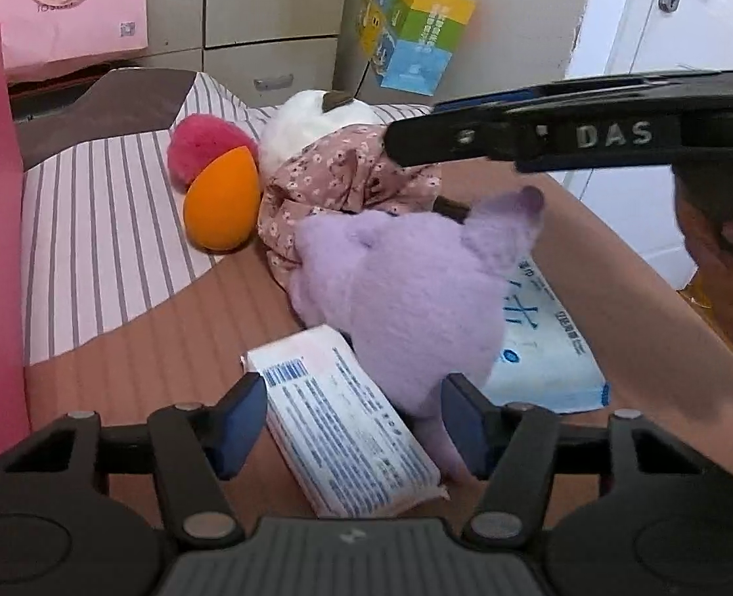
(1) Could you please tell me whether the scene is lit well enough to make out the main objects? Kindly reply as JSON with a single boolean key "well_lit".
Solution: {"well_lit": true}
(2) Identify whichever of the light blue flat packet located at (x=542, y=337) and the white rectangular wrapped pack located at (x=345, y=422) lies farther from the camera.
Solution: The light blue flat packet
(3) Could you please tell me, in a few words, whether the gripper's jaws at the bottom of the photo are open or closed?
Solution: They are open.
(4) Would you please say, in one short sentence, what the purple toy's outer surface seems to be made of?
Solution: It seems to be made of soft, fuzzy plush fabric.
